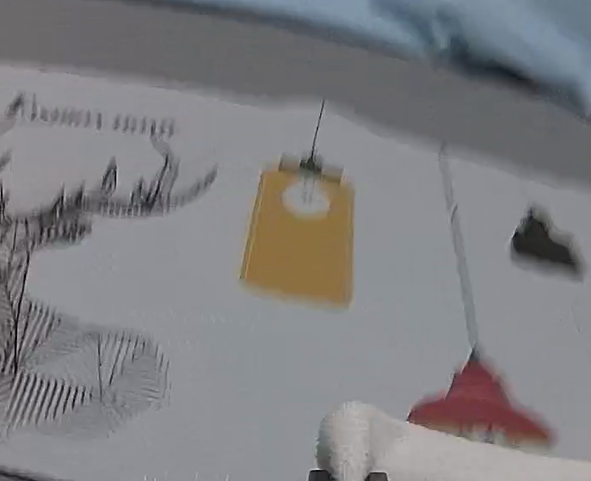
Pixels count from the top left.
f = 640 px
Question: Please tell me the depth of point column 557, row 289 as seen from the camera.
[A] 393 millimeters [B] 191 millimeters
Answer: [A] 393 millimeters

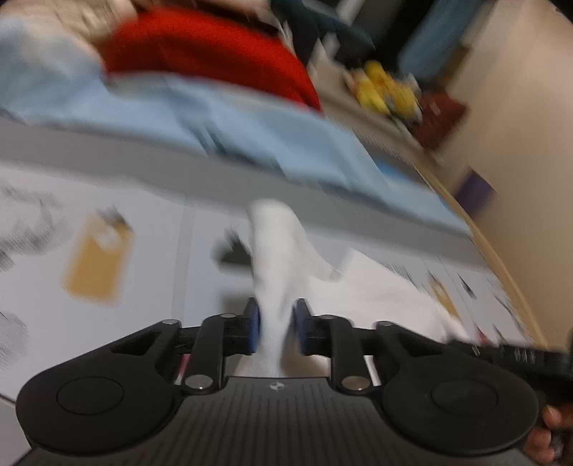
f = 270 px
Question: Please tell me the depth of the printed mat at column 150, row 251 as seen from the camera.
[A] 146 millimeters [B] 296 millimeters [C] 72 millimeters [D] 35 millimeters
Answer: [B] 296 millimeters

